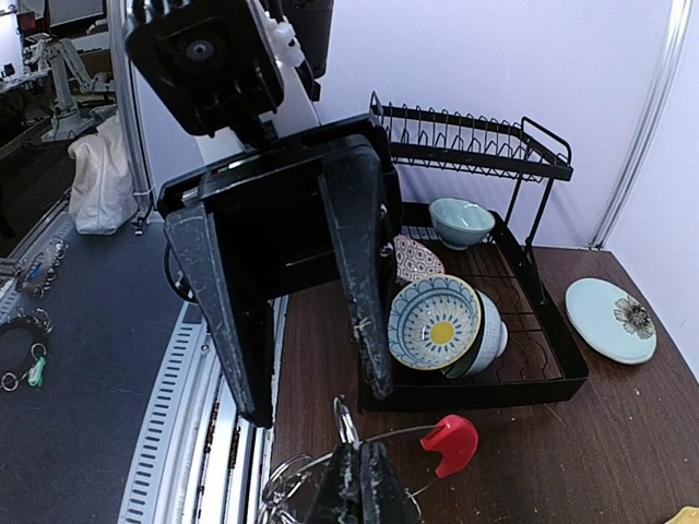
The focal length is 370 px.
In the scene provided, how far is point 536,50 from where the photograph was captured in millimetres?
519

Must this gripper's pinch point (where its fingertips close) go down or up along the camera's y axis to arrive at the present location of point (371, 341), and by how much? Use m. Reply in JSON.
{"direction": "up", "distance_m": 0.032}

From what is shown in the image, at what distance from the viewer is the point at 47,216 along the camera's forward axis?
63.4 cm

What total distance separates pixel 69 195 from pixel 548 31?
107.4cm

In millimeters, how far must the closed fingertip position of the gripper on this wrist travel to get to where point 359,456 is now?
8

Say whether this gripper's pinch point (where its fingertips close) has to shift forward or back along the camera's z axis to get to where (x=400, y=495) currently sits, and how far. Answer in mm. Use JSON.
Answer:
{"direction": "back", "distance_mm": 27}

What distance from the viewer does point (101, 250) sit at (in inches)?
22.38

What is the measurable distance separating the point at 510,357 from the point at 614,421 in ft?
0.613

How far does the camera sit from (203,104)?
97mm

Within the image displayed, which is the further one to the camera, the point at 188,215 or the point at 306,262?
the point at 306,262

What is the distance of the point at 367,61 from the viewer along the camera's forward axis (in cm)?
53.6

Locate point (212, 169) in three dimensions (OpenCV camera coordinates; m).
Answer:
(-0.058, -0.036, 0.141)

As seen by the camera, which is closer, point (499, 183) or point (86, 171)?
point (86, 171)

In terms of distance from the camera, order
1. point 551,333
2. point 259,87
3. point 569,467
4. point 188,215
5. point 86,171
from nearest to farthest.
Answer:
1. point 259,87
2. point 188,215
3. point 569,467
4. point 551,333
5. point 86,171

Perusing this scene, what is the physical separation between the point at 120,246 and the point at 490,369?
2.101ft

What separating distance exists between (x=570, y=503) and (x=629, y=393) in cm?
21.8

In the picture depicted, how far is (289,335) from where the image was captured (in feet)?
1.581

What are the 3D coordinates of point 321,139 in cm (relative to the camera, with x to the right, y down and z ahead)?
(-1.3, -4.9, 14.5)

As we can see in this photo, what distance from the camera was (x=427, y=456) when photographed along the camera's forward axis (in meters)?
0.363

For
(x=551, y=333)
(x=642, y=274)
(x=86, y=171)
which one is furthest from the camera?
(x=642, y=274)

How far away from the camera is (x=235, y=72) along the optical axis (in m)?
0.091

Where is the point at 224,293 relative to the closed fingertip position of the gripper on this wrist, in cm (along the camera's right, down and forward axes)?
(-4.2, -4.4, 2.0)

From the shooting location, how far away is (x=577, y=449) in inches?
14.34

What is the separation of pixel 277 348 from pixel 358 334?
387mm

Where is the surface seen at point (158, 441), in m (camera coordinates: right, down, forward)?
(-0.216, 0.202, 0.338)

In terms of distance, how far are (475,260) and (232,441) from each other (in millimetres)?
484

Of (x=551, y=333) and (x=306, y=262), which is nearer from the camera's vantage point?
(x=306, y=262)
